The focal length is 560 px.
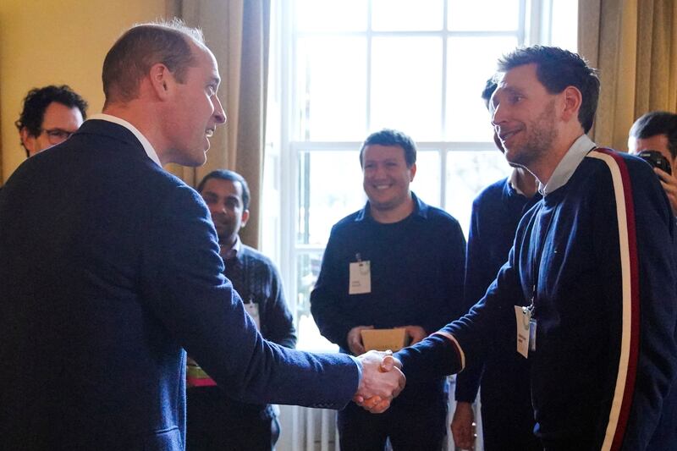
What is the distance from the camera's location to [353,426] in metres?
2.33

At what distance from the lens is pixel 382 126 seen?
11.3 ft

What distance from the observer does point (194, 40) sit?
4.50 ft

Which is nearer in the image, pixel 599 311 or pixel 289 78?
pixel 599 311

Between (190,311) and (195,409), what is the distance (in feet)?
4.52

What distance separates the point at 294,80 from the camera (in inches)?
136

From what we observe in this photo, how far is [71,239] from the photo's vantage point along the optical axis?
1.10 meters

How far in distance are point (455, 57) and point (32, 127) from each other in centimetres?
236

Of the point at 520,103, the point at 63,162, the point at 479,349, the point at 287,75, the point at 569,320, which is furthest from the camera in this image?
the point at 287,75

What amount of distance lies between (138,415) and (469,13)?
3.08 meters

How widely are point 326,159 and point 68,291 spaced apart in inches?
96.0

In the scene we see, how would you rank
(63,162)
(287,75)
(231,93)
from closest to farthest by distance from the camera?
(63,162), (231,93), (287,75)

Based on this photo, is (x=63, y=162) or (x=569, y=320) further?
(x=569, y=320)

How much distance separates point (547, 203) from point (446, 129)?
1923mm

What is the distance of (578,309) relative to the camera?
138 cm

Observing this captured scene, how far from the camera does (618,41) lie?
2768mm

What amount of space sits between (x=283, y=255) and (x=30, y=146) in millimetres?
1532

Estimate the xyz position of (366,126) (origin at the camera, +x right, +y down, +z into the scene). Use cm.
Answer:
(17, -61, 343)

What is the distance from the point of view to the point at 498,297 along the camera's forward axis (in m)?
1.94

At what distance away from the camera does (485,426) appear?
7.12 ft

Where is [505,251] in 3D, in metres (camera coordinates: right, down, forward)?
(0.67, 0.10, 2.24)

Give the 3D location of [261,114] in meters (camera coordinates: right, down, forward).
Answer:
(-0.40, -0.58, 2.93)

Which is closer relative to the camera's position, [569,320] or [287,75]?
[569,320]
